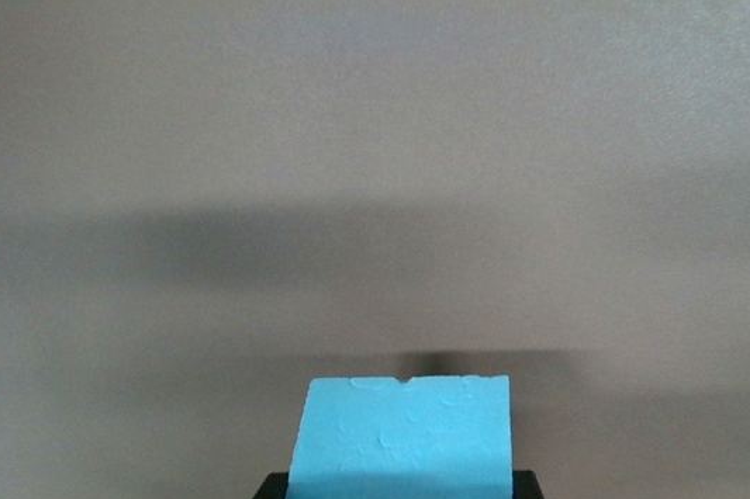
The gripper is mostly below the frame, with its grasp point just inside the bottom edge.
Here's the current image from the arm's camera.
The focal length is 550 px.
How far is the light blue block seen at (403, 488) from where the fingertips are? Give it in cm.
2.7 centimetres
